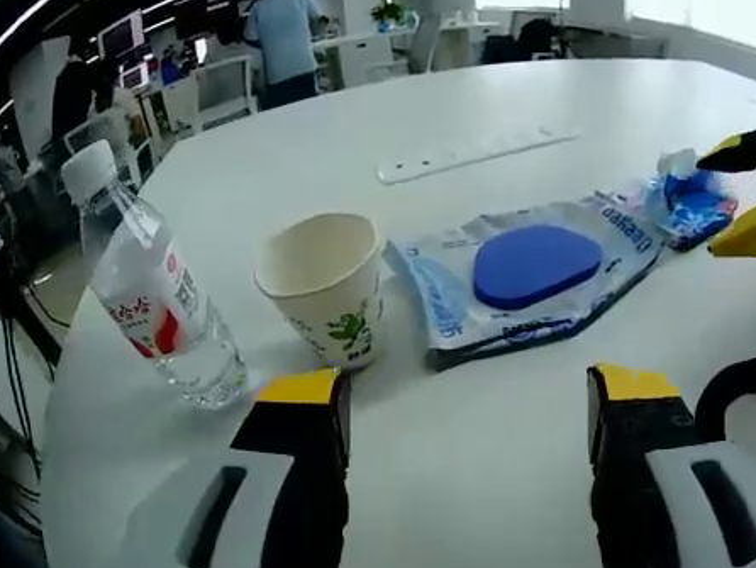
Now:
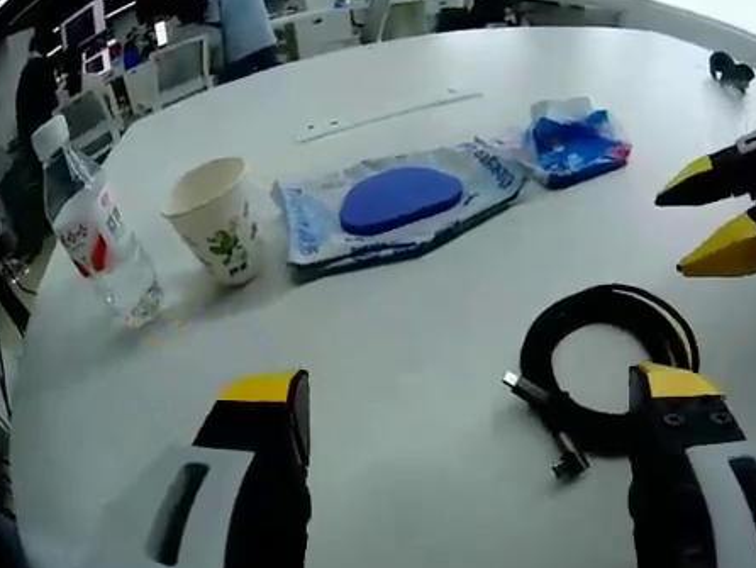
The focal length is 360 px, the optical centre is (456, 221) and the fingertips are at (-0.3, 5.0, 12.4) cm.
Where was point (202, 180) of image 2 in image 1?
[312, 247]
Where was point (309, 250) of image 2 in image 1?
[450, 330]
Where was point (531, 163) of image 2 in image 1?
[663, 225]
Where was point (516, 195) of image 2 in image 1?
[654, 261]
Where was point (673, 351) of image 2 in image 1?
out of view
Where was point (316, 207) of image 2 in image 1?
[441, 273]
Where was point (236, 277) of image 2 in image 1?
[355, 361]
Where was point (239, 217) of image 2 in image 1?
[370, 296]
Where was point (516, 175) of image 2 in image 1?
[654, 238]
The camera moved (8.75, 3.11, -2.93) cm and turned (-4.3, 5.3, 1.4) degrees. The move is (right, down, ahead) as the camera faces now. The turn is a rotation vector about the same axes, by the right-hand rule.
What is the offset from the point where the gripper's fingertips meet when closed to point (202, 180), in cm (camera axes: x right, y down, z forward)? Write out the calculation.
Same point in image 1: (312, 247)
Lens distortion: too large to triangulate
Estimated depth ~ 23.3 cm
Right of the camera ~ -20.2 cm
Down from the camera ~ -3.2 cm
From the fingertips = (right, down, depth) - fingertips = (-20.2, -3.2, 23.3) - (-0.3, 5.0, 12.4) = (-19.9, -8.2, 10.9) cm
Between the fingers? no
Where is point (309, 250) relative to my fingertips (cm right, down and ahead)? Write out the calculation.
Same point in image 1: (450, 330)
Lens distortion: too large to triangulate
Estimated depth ~ 25.3 cm
Right of the camera ~ -11.0 cm
Down from the camera ~ 2.2 cm
From the fingertips = (right, down, depth) - fingertips = (-11.0, 2.2, 25.3) - (-0.3, 5.0, 12.4) = (-10.7, -2.8, 12.9) cm
Between the fingers? no
